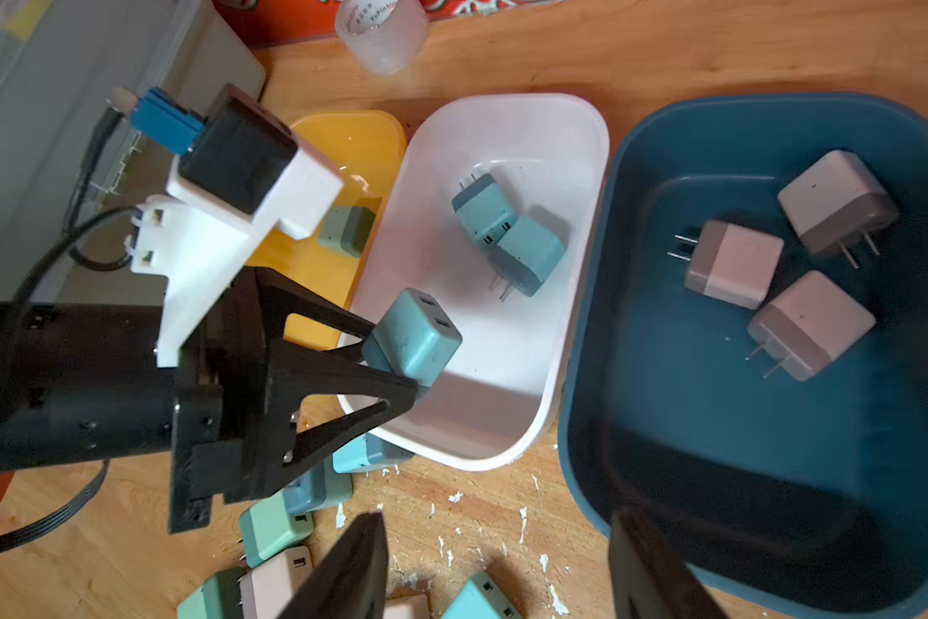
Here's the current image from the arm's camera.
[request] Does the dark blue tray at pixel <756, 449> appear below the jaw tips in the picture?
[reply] no
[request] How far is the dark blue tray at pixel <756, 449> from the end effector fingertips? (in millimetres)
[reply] 219 millimetres
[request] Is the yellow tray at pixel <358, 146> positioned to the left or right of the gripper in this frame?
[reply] left
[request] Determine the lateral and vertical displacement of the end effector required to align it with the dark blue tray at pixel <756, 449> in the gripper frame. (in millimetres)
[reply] right: 151 millimetres; down: 100 millimetres
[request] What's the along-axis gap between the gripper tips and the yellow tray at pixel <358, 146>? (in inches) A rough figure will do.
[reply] 15 inches
